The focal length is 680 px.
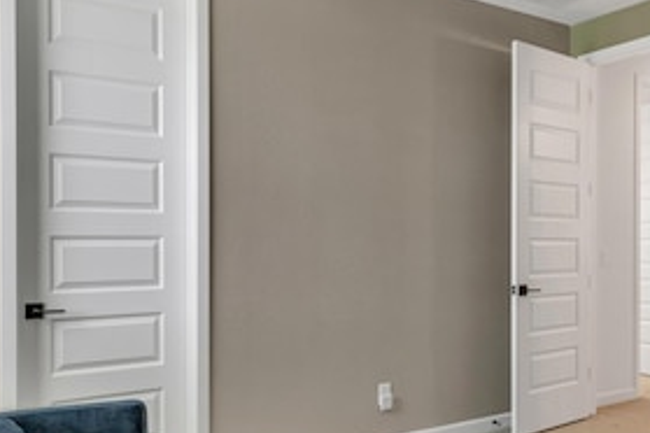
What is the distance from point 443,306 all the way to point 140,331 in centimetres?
167

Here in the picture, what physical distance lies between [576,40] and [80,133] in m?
3.17

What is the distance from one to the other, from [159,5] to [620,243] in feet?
11.2

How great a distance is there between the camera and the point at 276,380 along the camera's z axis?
3493mm

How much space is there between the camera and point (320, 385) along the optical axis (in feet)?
11.8

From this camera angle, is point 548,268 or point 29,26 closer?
point 29,26

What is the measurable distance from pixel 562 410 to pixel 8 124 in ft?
10.9

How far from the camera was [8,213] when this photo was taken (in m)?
3.00

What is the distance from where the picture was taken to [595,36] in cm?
437

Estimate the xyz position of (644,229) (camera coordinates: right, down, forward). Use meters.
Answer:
(2.90, 0.11, 5.80)

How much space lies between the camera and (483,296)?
13.5 ft

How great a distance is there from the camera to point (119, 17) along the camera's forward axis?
3323mm

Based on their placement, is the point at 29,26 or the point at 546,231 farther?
the point at 546,231

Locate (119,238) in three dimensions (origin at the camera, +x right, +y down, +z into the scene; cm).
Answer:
(-88, 11, 328)

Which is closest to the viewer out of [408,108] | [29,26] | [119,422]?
[119,422]

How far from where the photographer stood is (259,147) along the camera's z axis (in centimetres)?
351

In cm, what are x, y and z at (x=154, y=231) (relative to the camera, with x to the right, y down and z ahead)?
(-75, 8, 334)

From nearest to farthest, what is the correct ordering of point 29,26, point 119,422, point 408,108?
point 119,422 < point 29,26 < point 408,108

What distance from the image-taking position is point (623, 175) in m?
4.79

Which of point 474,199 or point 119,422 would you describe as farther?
point 474,199

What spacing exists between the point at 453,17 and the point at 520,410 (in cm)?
238

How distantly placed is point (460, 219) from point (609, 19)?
66.2 inches

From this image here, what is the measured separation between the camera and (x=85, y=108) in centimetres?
324
